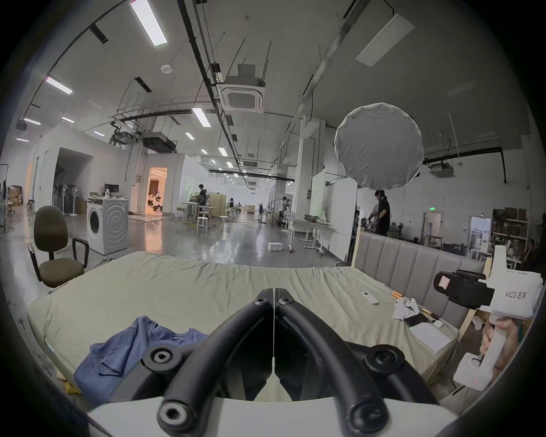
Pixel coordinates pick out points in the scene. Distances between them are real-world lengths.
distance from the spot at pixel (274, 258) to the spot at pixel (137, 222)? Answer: 4.9 meters
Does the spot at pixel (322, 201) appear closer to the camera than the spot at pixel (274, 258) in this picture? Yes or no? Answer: No
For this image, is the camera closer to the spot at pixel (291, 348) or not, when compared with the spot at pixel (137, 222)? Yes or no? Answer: Yes
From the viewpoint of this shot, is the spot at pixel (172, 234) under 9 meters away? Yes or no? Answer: Yes
